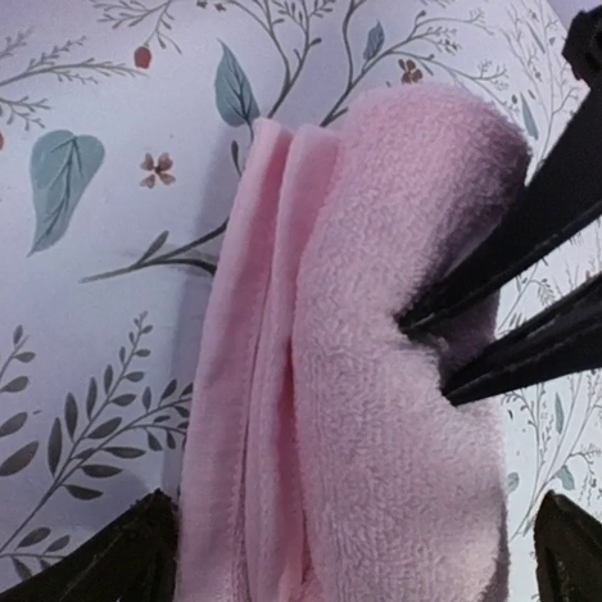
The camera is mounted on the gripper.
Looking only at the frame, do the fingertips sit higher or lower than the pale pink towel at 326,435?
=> Lower
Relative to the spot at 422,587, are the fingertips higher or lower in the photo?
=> Higher
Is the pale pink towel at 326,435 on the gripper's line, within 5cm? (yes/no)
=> Yes
